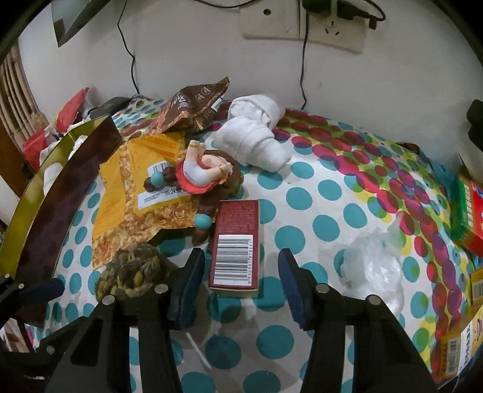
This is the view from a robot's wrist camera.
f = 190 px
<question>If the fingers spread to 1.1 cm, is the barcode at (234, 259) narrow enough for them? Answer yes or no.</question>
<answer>no</answer>
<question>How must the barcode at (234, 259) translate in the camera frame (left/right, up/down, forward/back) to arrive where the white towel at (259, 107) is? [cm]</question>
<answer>2.4 to the right / 14.2 up / 8.3 forward</answer>
